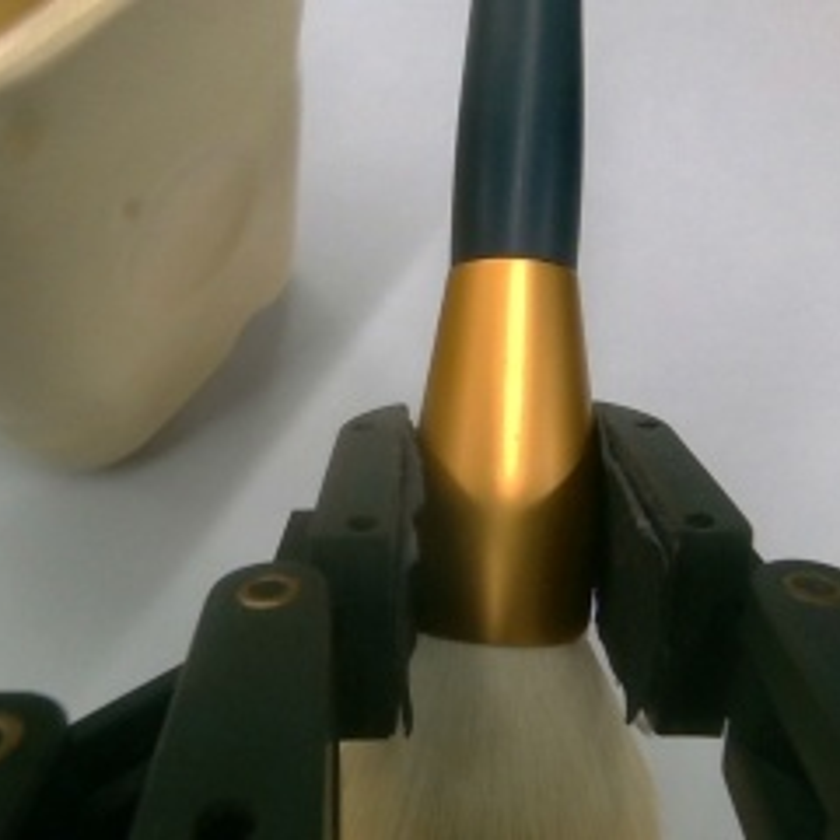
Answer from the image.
Prompt: If this photo were mirrored left-to-right, would the gold ferrule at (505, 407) appear on the right or left of the cup?
Response: left

Prompt: Which side of the cup, left or right in the camera view, faces away from the gold ferrule?
Response: left

Prompt: Sliding a ruler held flat across the picture from its top edge downward, which of the gold ferrule or the cup does the ruler reach first?
Response: the cup

